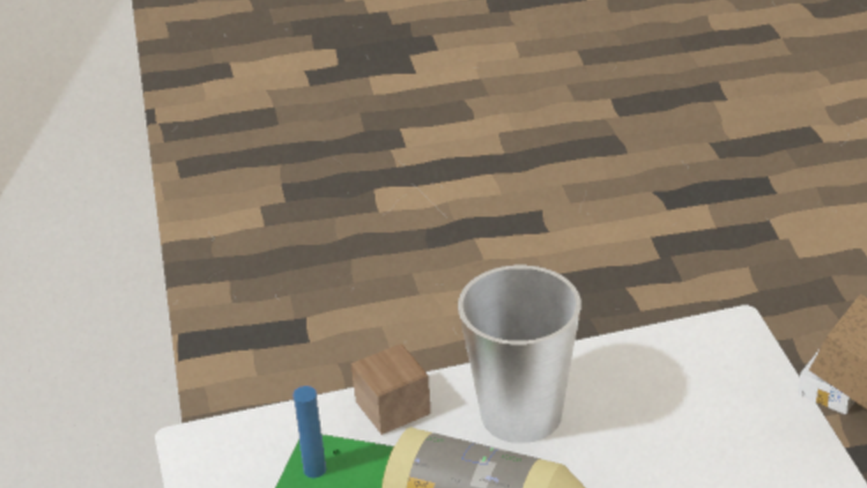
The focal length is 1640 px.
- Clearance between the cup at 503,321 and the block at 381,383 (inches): 1.1
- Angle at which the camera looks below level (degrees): 38
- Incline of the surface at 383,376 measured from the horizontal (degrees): 0
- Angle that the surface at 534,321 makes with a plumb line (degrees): 7
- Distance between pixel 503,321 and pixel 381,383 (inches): 3.5
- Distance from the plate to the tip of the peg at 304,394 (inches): 2.6
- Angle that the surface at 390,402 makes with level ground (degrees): 89
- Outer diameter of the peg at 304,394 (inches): 0.6
